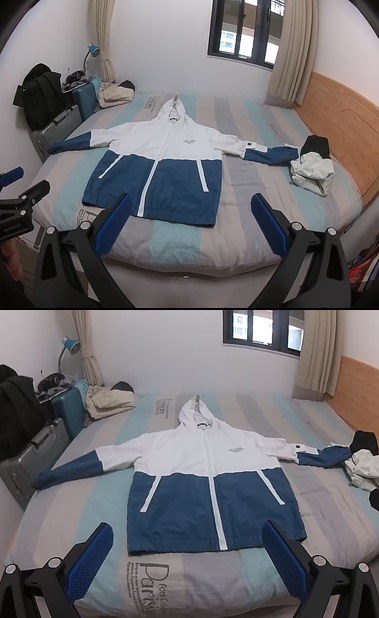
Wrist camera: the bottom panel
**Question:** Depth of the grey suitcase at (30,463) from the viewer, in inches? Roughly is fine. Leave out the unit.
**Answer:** 25

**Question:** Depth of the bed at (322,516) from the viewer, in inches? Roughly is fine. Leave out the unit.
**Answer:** 17

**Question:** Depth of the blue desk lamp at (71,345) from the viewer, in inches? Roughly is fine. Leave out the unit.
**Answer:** 35

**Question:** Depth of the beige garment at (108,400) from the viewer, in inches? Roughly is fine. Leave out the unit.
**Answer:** 43

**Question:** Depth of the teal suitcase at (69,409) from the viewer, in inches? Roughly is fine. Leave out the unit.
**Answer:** 35

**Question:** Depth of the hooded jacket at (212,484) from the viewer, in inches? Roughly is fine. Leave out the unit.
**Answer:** 24

